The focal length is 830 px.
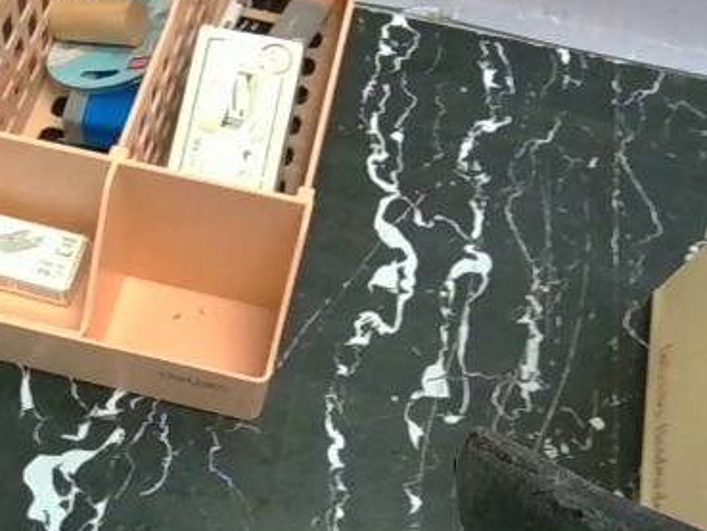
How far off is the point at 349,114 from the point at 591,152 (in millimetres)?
142

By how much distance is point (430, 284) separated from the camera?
442 mm

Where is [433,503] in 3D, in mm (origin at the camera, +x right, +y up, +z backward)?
(36, -107, -376)

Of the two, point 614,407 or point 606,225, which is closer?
point 614,407

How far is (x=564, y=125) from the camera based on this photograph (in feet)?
1.72

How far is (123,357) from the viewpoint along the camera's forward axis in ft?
1.13

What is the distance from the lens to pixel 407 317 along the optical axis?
42.9 centimetres

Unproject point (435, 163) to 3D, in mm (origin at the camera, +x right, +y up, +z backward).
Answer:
(44, 56, -490)

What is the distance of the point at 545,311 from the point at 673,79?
0.677ft

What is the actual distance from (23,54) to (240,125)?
0.12 metres

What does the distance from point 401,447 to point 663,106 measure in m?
0.29

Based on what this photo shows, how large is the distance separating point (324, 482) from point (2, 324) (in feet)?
0.52

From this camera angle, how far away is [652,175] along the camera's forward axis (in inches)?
20.25

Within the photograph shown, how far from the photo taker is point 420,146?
0.49 m

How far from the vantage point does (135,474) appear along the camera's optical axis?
35.4 centimetres

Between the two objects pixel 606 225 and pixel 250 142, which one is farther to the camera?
pixel 606 225

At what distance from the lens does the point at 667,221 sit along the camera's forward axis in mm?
497

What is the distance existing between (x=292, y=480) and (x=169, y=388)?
0.227 ft

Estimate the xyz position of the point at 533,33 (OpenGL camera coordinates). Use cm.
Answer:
(11.1, 14.6, -56.8)

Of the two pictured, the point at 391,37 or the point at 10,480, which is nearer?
the point at 10,480

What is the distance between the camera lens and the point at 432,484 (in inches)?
15.00

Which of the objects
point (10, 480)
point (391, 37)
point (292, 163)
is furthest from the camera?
point (391, 37)

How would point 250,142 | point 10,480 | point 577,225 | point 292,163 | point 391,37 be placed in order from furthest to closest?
1. point 391,37
2. point 577,225
3. point 292,163
4. point 250,142
5. point 10,480
